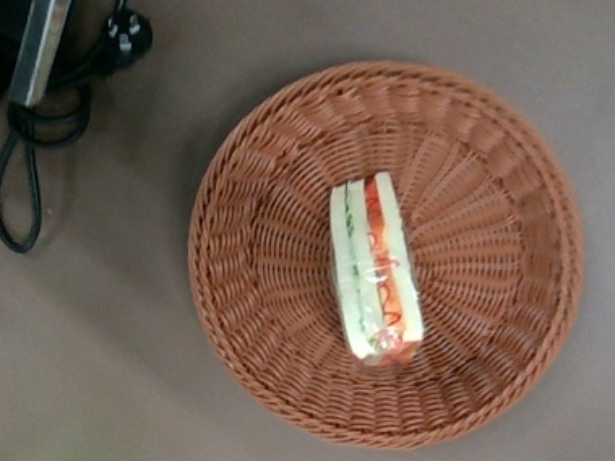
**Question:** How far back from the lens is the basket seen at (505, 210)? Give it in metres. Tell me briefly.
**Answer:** The depth of the basket seen at (505, 210) is 0.478 m.

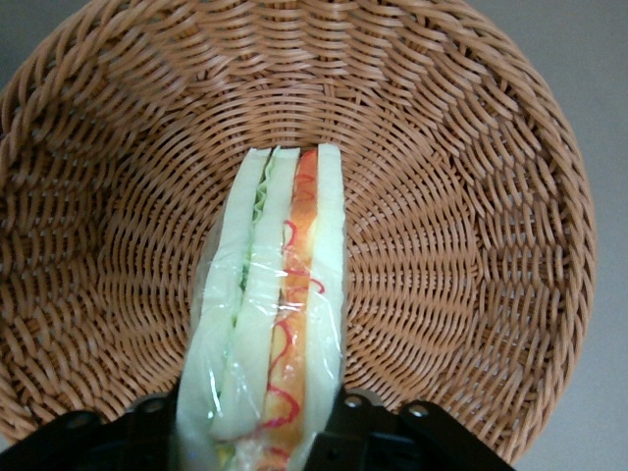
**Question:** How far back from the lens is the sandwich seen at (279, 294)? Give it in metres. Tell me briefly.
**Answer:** The depth of the sandwich seen at (279, 294) is 0.123 m.

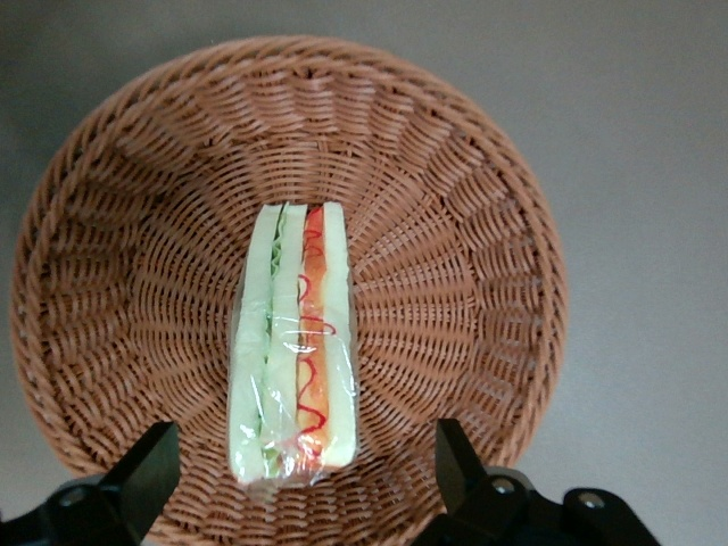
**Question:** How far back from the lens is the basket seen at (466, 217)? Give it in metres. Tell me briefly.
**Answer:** The depth of the basket seen at (466, 217) is 0.265 m.

